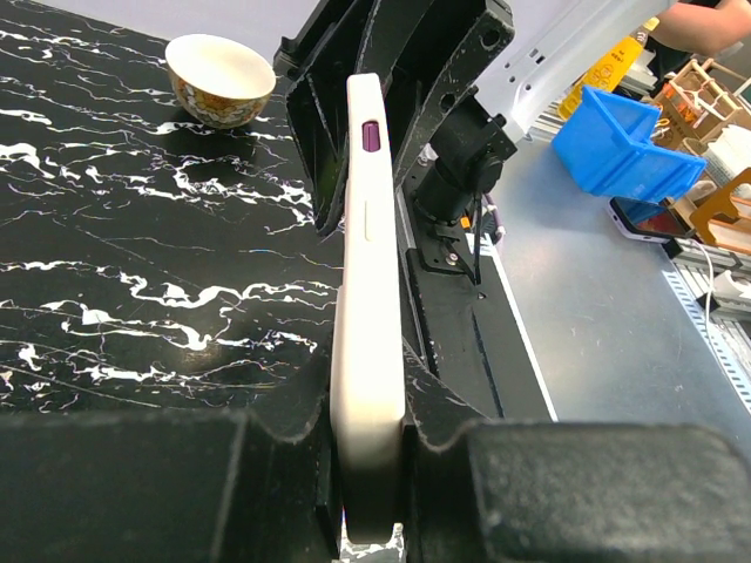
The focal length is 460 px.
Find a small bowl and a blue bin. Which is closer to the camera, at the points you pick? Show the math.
Small bowl: at (223, 81), depth ≈ 52.8 cm
Blue bin: at (603, 146), depth ≈ 74.5 cm
Compare the depths: 52.8 < 74.5
Closer to the camera: small bowl
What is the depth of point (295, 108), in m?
0.235
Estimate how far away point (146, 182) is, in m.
0.444
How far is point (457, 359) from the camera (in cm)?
45.6
